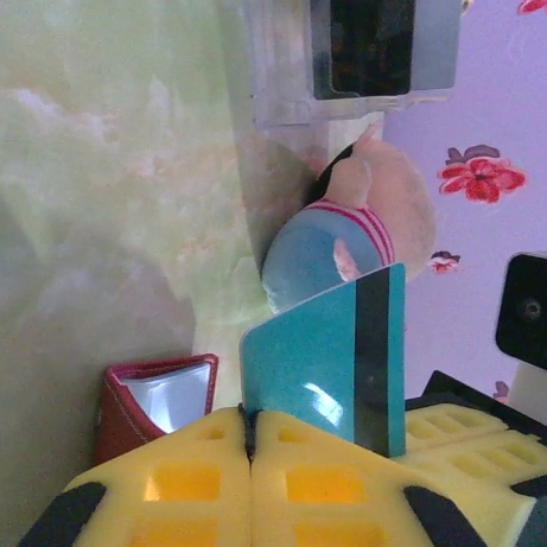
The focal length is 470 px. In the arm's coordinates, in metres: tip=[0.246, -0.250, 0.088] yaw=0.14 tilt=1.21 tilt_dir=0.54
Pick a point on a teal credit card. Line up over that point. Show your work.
Teal credit card: pixel (323, 363)
Spot straight below the gripper: (252, 407)
Gap right in the picture ~ 0.013 m
Gap up in the picture ~ 0.007 m
Picture right, in the arm's axes = (cos(yaw), sin(yaw)) = (cos(0.14), sin(0.14)) = (0.990, 0.140)
Picture up, in the arm's axes = (-sin(yaw), cos(yaw)) = (-0.140, 0.990)
Move = gap right * picture right + gap up * picture up = 0.013 * (0.990, 0.140) + 0.007 * (-0.140, 0.990) = (0.012, 0.009) m
Goal = tip + move = (0.246, -0.250) + (0.012, 0.009) = (0.258, -0.241) m
Distance to move = sqrt(0.012**2 + 0.009**2) = 0.015 m
Lined up before moving (within 0.02 m)? 0.015 < 0.02, so yes
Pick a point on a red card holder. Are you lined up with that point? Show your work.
Red card holder: pixel (125, 427)
Spot straight below the gripper: (252, 407)
Gap right in the picture ~ 0.022 m, ignoring height (the point only appears left of the landing spot because of the viewpoint)
Gap up in the picture ~ -0.025 m
Picture right, in the arm's axes = (cos(yaw), sin(yaw)) = (cos(0.14), sin(0.14)) = (0.990, 0.140)
Picture up, in the arm's axes = (-sin(yaw), cos(yaw)) = (-0.140, 0.990)
Move = gap right * picture right + gap up * picture up = 0.022 * (0.990, 0.140) + (-0.025) * (-0.140, 0.990) = (0.025, -0.022) m
Goal = tip + move = (0.246, -0.250) + (0.025, -0.022) = (0.271, -0.272) m
Distance to move = sqrt(0.025**2 + (-0.022)**2) = 0.033 m
Lined up (within 0.02 m)? 0.033 >= 0.02, so no
